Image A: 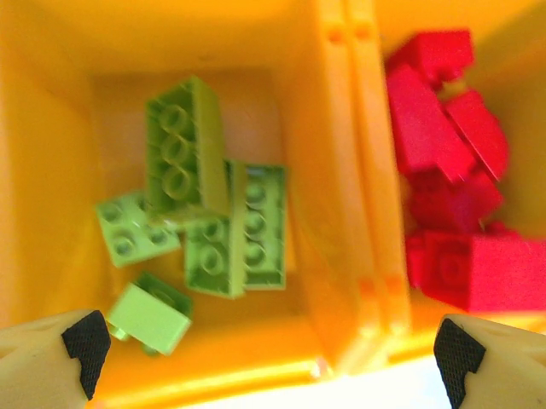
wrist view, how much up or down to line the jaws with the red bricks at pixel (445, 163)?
up by 1.9 cm
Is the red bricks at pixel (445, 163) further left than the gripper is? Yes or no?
no
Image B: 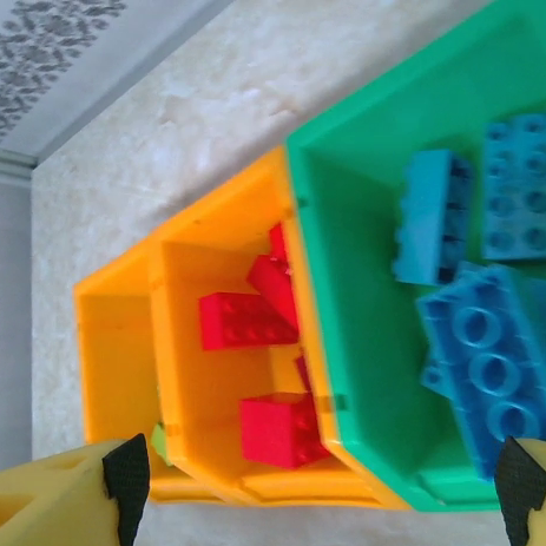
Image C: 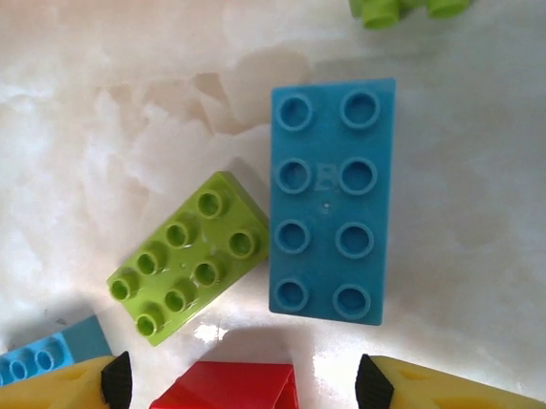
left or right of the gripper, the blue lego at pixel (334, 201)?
right
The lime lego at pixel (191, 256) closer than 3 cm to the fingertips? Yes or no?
no
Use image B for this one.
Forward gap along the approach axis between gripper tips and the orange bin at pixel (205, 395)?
15.3 cm
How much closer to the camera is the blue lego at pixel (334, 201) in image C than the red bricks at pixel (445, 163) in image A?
6.8 cm
